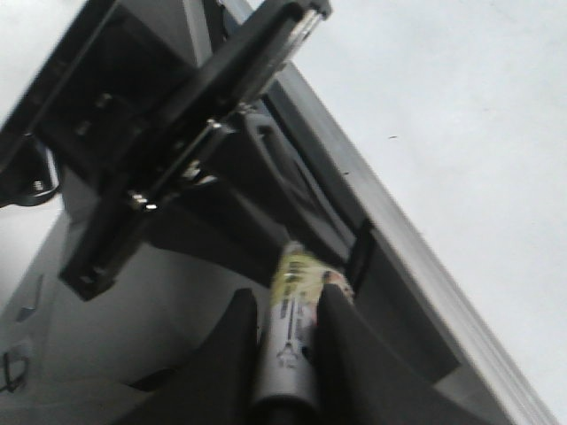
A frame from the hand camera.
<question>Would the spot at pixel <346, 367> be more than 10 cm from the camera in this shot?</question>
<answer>no</answer>
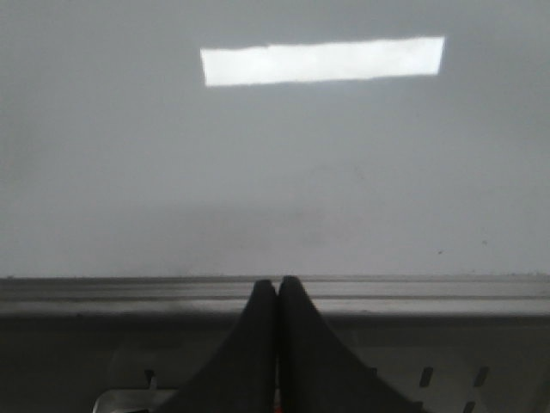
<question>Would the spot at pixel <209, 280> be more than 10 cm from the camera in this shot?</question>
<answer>yes</answer>
